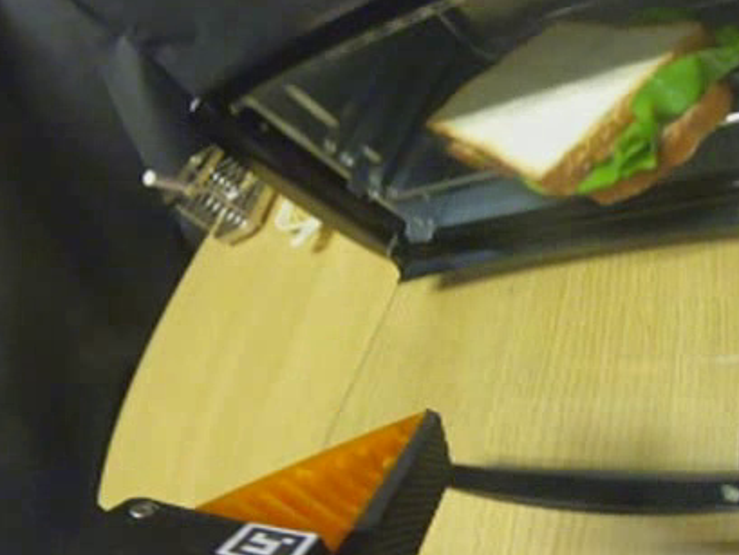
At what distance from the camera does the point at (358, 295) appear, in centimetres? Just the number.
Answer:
49.3
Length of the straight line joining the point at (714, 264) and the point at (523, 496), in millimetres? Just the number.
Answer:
160
